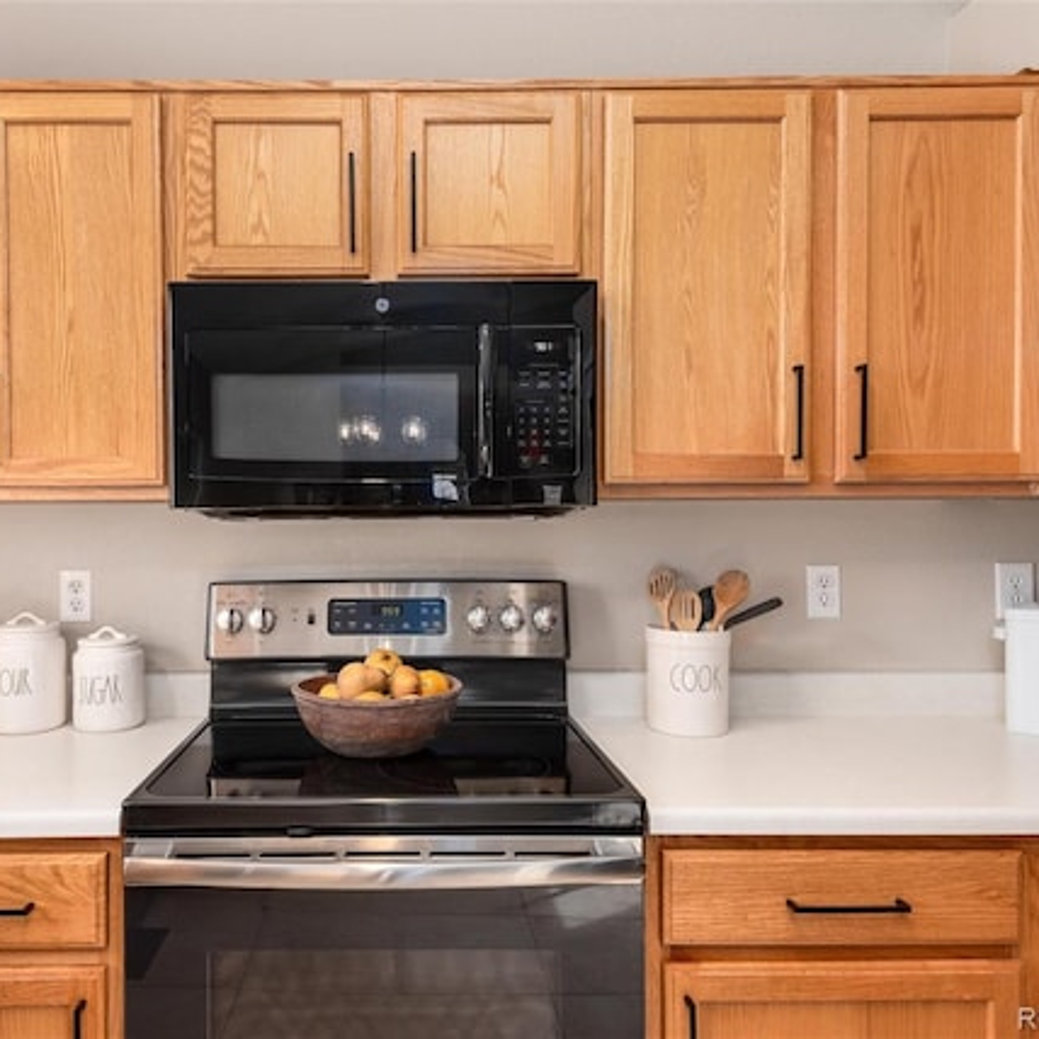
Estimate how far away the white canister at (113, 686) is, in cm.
185.3
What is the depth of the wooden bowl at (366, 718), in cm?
159.0
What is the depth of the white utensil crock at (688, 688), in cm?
179.5
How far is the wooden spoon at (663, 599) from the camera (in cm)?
192.4
